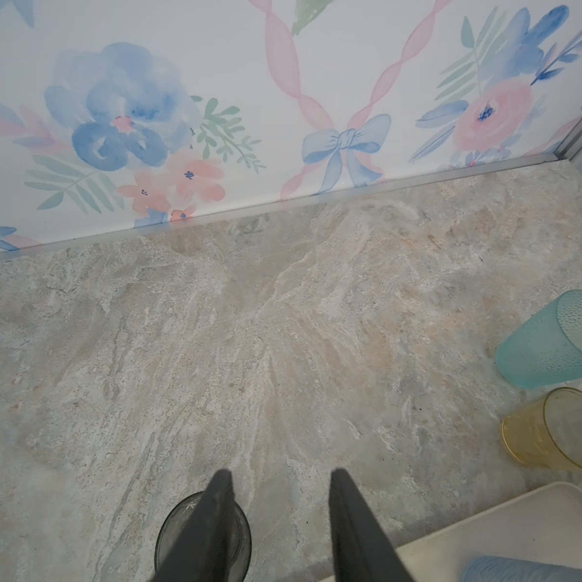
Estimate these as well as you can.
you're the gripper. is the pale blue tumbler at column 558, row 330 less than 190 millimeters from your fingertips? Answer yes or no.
no
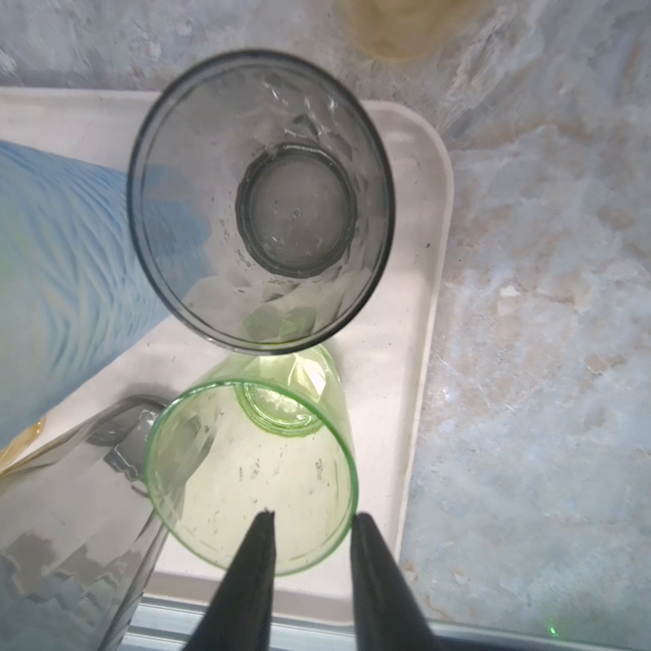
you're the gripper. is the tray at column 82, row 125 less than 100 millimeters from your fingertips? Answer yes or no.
no
